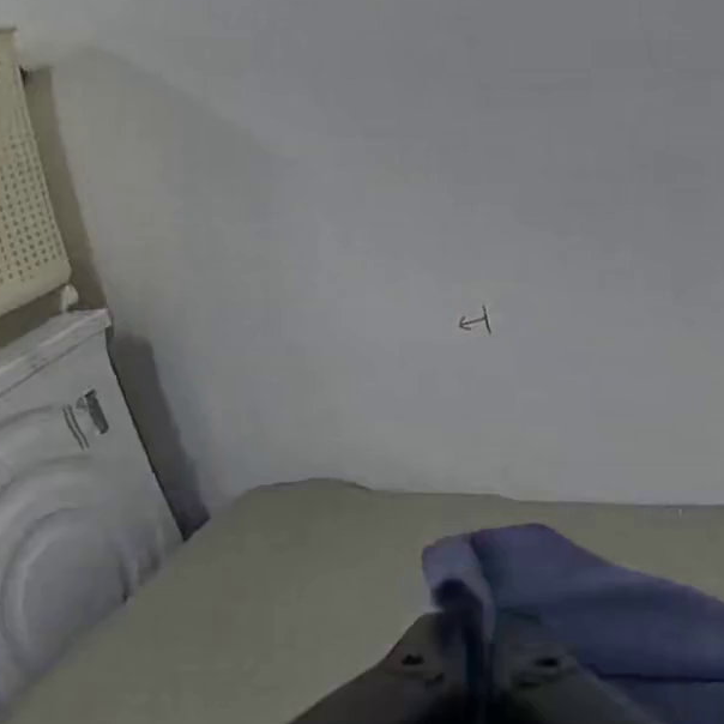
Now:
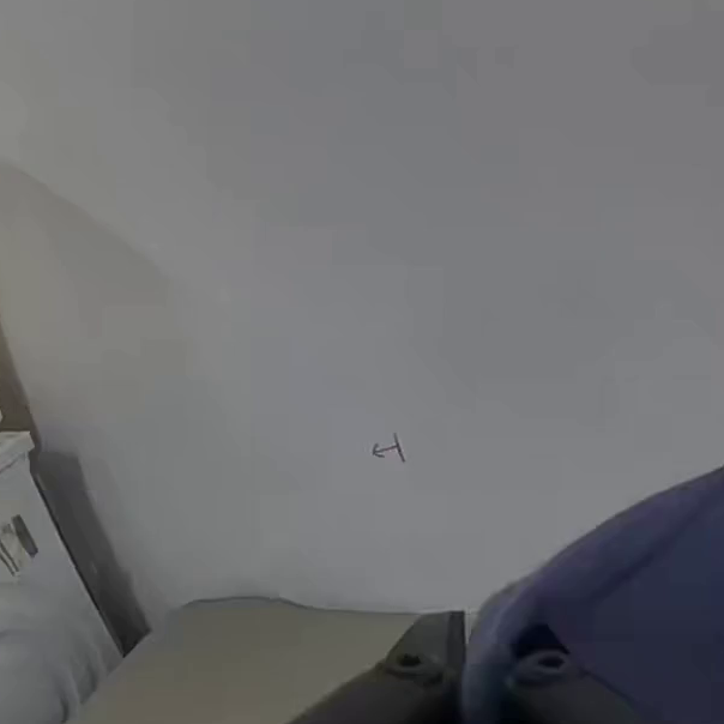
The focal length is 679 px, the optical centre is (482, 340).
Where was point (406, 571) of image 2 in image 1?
[484, 448]
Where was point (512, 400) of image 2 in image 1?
[602, 270]
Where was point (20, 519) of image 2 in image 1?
[94, 395]
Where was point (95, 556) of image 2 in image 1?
[160, 445]
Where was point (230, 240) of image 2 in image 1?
[328, 111]
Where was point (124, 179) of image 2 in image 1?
[220, 55]
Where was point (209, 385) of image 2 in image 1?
[296, 258]
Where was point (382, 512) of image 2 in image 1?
[464, 386]
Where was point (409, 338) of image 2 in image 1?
[504, 207]
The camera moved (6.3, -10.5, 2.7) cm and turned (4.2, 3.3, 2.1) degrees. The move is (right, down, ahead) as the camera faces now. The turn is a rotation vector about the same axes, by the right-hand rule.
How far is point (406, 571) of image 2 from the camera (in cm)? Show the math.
Match in image 1: (484, 448)
Lens distortion: too large to triangulate
Depth ≈ 96.5 cm
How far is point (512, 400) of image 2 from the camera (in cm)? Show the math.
Match in image 1: (602, 270)
Lens distortion: small
With the camera's turn undone = (602, 270) rotated by (-4.2, -3.3, -2.1) degrees = (560, 317)
Disparity in y = 317 - 400 = -83 px
Pixels from centre = 317 - 340 = -23 px
Depth = (focal length * move down - pixels from centre * move ahead) / disparity = (679 * (-10.5) - (-23) * 2.7) / (-83) = (-7129.5 - (-62.1)) / (-83) = -7067.4 / (-83) = 85.1 cm
